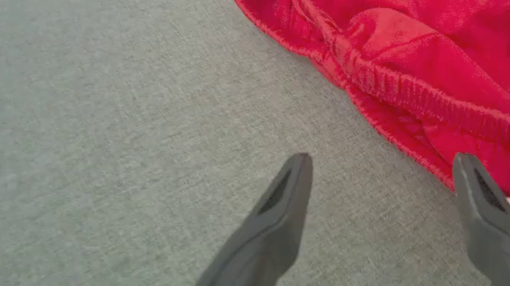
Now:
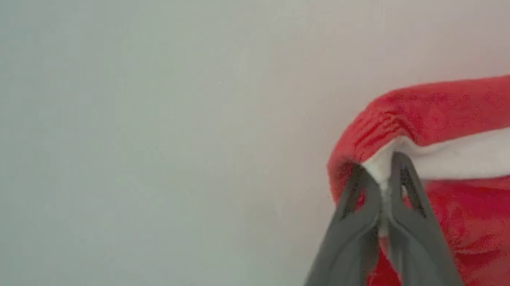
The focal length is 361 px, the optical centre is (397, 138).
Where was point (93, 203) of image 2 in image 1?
out of view
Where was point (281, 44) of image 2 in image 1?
out of view
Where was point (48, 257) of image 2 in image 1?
out of view
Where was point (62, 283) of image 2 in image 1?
out of view
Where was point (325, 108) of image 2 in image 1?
out of view
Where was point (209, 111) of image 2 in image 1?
out of view
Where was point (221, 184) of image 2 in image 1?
out of view
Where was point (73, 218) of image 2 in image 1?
out of view
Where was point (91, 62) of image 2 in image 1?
out of view
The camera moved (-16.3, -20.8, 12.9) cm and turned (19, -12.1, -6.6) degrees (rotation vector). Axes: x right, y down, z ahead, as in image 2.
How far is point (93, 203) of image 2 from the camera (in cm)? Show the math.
Match in image 1: out of view, so can't triangulate
Depth ≈ 21.0 cm
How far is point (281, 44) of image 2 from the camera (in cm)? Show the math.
Match in image 1: out of view, so can't triangulate
Depth ≈ 20.1 cm
